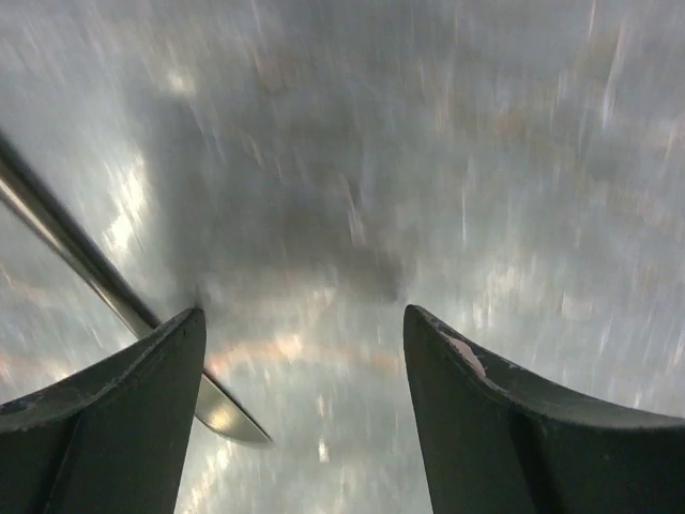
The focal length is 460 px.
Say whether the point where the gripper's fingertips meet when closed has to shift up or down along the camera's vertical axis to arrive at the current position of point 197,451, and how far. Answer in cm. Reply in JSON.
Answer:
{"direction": "down", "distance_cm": 5.5}

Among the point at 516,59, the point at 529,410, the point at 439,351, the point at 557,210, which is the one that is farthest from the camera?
the point at 557,210

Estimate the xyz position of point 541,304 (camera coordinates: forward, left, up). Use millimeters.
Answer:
(168, -70, -17)

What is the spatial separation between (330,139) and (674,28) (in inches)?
3.94

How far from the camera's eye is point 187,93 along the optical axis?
118 mm

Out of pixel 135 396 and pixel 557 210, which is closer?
pixel 135 396

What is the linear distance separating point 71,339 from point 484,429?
12.7 centimetres

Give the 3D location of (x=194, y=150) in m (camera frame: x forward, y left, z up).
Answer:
(0.125, 0.041, 0.029)

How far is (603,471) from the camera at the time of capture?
2.06 inches

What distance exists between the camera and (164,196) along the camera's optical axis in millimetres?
128

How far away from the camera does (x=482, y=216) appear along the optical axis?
0.489 ft

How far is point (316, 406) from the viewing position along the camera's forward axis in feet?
0.562

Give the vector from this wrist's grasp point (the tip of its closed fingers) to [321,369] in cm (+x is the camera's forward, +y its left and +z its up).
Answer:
(1.6, -0.6, -2.1)

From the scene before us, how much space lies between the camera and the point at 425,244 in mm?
150

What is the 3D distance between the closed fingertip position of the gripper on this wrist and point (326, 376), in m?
0.030

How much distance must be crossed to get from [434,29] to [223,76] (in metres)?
0.057

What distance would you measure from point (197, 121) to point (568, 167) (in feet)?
0.366

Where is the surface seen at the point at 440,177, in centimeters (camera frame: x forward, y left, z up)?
(14.1, -2.9, 2.4)

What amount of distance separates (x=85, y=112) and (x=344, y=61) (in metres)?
0.069

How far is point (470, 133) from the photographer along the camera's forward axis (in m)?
0.137

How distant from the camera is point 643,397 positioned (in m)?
0.198

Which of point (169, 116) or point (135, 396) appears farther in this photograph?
point (169, 116)

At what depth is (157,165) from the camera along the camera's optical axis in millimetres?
124

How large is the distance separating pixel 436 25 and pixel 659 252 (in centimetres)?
11.3

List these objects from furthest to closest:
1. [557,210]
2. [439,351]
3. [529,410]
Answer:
[557,210]
[439,351]
[529,410]

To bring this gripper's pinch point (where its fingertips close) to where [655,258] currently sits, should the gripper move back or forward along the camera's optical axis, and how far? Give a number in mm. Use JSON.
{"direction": "forward", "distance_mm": 20}
